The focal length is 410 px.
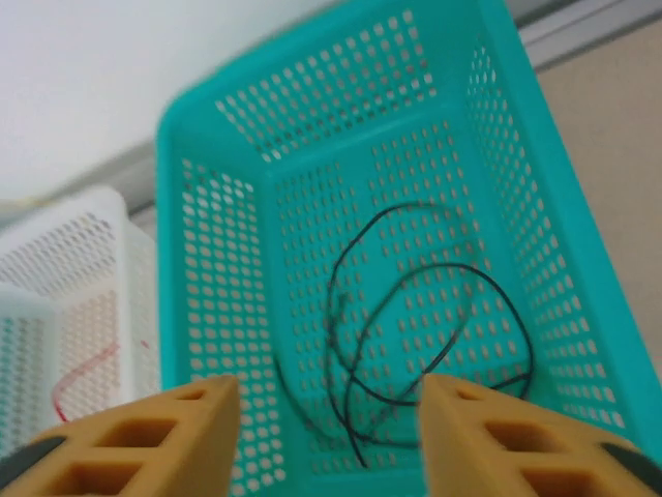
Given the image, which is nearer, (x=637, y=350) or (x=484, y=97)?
(x=637, y=350)

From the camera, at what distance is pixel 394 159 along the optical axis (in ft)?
1.135

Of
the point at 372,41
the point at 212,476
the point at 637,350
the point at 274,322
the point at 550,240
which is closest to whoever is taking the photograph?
the point at 212,476

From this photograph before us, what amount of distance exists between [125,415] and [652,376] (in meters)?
0.190

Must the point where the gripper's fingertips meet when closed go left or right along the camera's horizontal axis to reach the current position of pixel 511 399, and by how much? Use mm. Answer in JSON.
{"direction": "right", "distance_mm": 35}

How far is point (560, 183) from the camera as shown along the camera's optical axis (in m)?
0.194

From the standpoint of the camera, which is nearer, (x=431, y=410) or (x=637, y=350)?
(x=431, y=410)

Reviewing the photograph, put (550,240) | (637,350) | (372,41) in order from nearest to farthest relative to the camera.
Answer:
1. (637,350)
2. (550,240)
3. (372,41)

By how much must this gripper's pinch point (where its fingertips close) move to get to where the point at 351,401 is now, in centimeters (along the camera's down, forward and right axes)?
(8.4, 21.6, 1.7)

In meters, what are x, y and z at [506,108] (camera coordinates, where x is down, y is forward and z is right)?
(-0.078, 0.231, 0.101)

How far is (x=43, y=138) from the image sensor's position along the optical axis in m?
0.397

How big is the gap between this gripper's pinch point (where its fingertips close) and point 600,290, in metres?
0.145

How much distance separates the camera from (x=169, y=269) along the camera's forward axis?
285mm

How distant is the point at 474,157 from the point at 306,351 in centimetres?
20.5

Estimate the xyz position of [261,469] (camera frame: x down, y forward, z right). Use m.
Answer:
(0.161, 0.292, -0.049)

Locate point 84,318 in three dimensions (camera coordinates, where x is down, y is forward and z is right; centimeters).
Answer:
(8.1, 45.5, -27.5)

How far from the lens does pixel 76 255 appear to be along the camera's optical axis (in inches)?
15.97

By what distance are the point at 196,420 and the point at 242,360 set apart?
0.827 ft

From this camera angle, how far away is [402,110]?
34.4 cm

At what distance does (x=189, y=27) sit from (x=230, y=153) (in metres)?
0.102

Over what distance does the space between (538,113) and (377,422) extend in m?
0.229

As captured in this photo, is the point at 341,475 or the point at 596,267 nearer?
the point at 596,267

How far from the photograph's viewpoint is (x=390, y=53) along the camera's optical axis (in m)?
0.301

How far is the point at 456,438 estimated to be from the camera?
70 mm

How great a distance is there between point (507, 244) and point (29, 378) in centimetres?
49.3

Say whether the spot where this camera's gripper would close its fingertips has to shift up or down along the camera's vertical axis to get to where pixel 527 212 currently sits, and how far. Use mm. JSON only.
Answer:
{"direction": "up", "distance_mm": 53}

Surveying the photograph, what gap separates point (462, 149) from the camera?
0.323 m
